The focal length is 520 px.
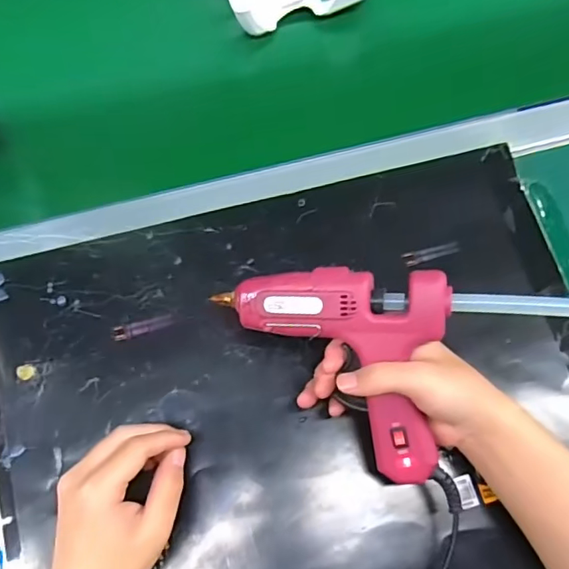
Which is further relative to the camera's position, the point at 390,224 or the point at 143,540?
the point at 390,224

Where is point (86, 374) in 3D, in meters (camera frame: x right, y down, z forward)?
(-0.160, 0.075, 0.408)

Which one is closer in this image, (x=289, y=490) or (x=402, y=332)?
(x=402, y=332)

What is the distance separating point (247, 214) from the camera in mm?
461

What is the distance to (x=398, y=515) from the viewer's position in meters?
0.37

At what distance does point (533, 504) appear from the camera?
0.34 meters

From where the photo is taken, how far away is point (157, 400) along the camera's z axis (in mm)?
402

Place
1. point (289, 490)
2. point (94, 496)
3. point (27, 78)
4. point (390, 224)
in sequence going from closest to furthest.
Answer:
point (94, 496)
point (289, 490)
point (390, 224)
point (27, 78)

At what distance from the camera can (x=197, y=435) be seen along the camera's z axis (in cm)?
39.2

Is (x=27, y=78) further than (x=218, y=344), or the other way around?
(x=27, y=78)

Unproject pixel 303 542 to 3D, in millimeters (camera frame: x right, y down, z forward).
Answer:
(13, 195, 366)

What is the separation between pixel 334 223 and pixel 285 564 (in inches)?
11.09

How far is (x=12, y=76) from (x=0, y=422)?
1.897 feet

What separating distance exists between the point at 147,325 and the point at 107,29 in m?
0.60

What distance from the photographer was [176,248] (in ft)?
1.46

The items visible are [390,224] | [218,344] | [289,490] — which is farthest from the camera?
[390,224]

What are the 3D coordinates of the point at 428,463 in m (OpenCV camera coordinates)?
(0.100, 0.127, 0.347)

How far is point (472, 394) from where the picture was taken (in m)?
0.33

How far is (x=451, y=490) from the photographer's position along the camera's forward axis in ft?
1.15

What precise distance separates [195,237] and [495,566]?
350mm

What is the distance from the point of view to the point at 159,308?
43.1 cm

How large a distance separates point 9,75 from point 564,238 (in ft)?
2.47

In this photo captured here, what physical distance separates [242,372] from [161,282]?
10.2 centimetres
